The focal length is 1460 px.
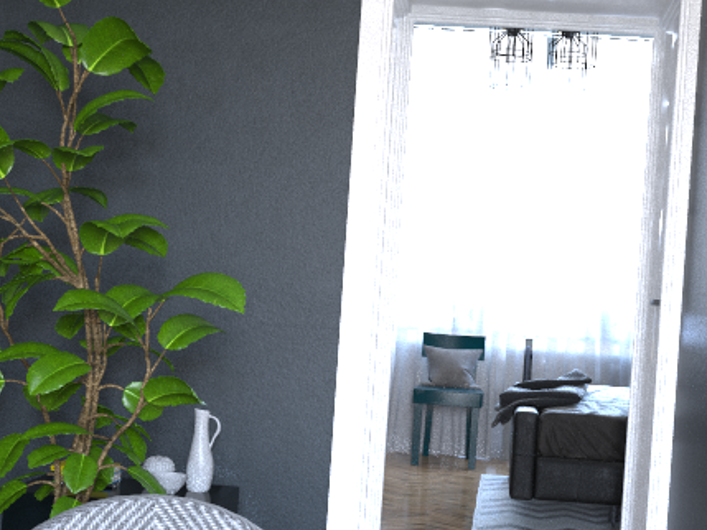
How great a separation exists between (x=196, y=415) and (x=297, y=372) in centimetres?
41

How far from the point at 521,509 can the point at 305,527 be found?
258 centimetres

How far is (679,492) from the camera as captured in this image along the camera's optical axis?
4.53 metres

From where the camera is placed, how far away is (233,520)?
75.0 inches

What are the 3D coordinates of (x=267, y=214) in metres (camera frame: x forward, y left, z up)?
(5.02, 0.29, 0.17)

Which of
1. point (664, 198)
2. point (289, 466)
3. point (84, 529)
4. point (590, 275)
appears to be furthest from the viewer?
point (590, 275)

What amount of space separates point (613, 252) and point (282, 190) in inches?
187

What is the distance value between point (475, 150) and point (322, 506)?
15.9 feet

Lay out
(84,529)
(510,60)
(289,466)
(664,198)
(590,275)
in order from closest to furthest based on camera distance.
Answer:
1. (84,529)
2. (289,466)
3. (664,198)
4. (510,60)
5. (590,275)

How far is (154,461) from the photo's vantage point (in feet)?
15.6

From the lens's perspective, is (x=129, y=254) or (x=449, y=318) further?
(x=449, y=318)

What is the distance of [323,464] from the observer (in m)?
4.98

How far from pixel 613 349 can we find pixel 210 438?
4.84 m

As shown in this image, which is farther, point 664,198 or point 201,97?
point 664,198

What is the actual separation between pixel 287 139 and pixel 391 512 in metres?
2.61

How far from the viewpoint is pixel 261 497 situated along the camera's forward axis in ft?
16.4

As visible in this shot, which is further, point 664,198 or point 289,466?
point 664,198

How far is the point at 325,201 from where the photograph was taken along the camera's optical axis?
500cm

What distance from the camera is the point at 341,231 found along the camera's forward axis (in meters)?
4.99

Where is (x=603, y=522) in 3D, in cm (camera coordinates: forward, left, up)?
(707, -122, -126)

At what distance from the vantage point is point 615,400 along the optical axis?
277 inches

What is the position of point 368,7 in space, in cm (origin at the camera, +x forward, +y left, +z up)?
(495, -5, 87)

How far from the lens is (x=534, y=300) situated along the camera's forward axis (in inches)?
387
